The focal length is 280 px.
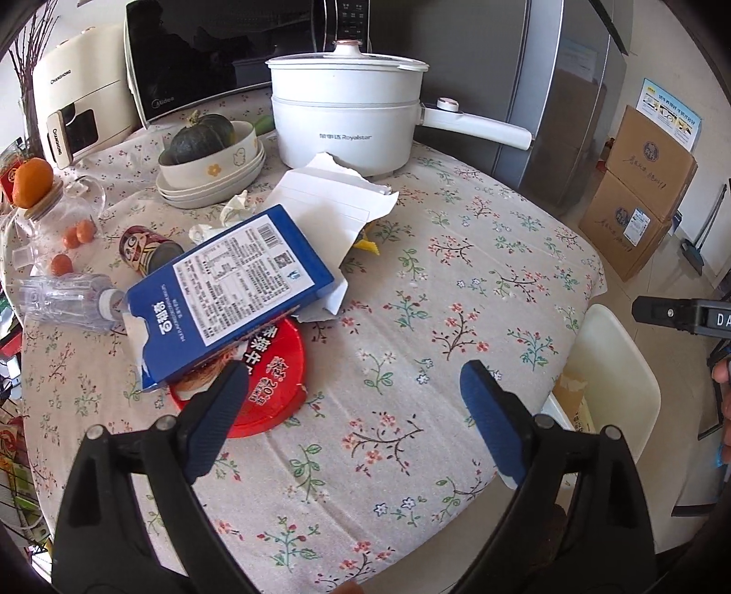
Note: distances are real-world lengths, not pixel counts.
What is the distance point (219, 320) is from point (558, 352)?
29.6 centimetres

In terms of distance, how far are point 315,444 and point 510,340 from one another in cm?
18.7

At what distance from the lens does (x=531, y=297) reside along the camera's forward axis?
257mm

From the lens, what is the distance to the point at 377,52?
0.601 metres

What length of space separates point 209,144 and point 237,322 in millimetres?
263

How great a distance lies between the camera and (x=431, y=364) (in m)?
0.212

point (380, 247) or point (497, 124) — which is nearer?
point (380, 247)

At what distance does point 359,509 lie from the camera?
5.57 inches

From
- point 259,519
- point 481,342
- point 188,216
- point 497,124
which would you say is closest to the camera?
point 259,519

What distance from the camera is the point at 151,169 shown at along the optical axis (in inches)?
15.60

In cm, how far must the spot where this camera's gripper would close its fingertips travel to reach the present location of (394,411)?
8.5

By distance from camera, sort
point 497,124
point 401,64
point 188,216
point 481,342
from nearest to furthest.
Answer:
point 481,342 → point 401,64 → point 188,216 → point 497,124

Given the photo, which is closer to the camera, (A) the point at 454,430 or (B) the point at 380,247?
(A) the point at 454,430

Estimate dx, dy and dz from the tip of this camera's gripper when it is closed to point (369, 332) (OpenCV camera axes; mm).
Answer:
(14, 2, 100)

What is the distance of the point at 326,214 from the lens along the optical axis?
27.2 cm

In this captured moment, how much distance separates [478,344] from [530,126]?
45.1 centimetres

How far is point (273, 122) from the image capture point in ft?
1.259

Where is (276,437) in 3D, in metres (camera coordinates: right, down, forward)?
(-0.054, 0.106, 0.172)

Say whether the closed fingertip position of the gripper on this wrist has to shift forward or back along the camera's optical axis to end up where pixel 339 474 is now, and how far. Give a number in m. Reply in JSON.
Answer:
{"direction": "forward", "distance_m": 0.028}

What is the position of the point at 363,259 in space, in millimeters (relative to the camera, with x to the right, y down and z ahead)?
(11, -29, 285)

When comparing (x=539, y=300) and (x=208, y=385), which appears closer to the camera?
(x=208, y=385)

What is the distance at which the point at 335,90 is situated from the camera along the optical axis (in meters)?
0.270

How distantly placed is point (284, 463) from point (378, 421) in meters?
0.073

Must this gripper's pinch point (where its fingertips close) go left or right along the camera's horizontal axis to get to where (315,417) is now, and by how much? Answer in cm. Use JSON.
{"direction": "left", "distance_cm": 2.7}

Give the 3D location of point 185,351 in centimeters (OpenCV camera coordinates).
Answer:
(-11.8, 4.5, 16.8)

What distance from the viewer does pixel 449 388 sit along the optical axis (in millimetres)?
198

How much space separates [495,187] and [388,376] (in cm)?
36.9
